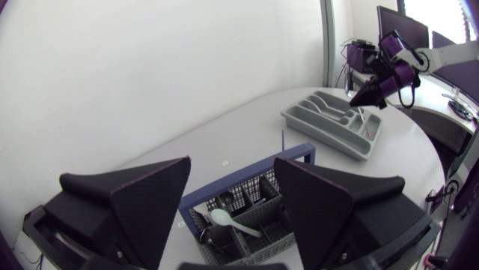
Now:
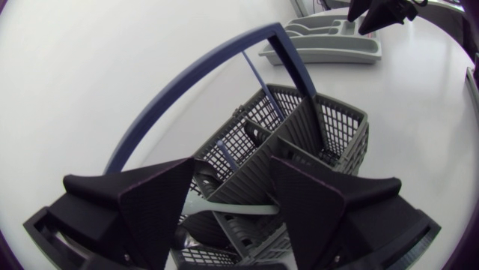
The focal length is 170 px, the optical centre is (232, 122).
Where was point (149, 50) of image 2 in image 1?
[194, 63]
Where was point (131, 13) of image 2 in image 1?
[194, 20]
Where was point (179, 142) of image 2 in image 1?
[190, 154]
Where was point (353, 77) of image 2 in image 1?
[340, 166]
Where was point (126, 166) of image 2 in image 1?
[130, 150]
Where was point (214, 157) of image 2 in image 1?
[234, 191]
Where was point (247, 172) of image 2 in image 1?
[258, 210]
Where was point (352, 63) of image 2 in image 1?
[345, 154]
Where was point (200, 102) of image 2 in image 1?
[216, 126]
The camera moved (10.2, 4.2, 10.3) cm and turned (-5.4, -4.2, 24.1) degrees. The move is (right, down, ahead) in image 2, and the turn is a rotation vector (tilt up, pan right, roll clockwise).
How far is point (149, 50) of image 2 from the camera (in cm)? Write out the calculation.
Same point in image 1: (194, 63)
Lens distortion: too large to triangulate
Depth by eye ≈ 53.1 cm
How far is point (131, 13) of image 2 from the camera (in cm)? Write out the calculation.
Same point in image 1: (194, 20)
Lens distortion: too large to triangulate
Depth by eye ≈ 44.8 cm
